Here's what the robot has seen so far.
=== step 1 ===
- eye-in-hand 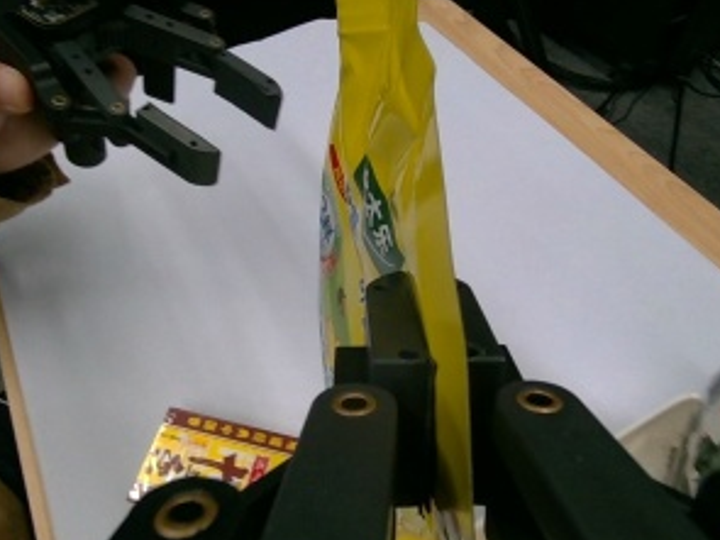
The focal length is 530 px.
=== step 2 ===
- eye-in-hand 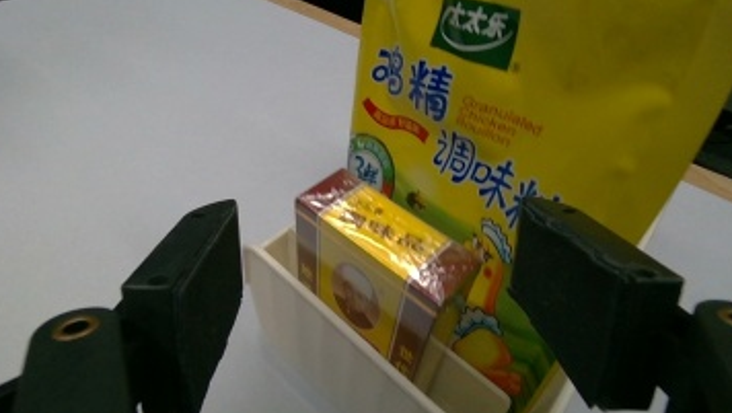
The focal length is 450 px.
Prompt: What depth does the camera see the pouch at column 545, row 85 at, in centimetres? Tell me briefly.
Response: Estimated at 13.9 centimeters.

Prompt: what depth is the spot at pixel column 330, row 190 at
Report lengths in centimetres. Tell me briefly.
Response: Around 16.5 centimeters.

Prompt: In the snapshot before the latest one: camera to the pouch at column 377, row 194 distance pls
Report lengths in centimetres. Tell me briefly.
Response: Its depth is about 11.1 centimeters.

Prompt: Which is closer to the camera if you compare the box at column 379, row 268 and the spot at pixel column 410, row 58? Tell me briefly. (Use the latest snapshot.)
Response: The box at column 379, row 268, it seems.

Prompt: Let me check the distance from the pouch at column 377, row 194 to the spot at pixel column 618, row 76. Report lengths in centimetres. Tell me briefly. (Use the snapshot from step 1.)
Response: Roughly 179.5 centimeters.

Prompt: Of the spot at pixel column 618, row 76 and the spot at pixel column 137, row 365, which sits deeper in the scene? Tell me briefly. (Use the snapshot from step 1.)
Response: The spot at pixel column 618, row 76, it's more distant.

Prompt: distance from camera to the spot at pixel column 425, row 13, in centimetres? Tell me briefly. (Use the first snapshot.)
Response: Its depth is about 66.6 centimeters.

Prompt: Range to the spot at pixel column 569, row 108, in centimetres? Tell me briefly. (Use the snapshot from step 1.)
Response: Close to 55.4 centimeters.

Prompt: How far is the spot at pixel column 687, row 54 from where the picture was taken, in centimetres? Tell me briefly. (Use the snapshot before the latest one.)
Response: 154.6 centimeters.

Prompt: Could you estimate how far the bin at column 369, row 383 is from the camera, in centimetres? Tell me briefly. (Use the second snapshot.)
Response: The bin at column 369, row 383 sits about 16.4 centimeters away.

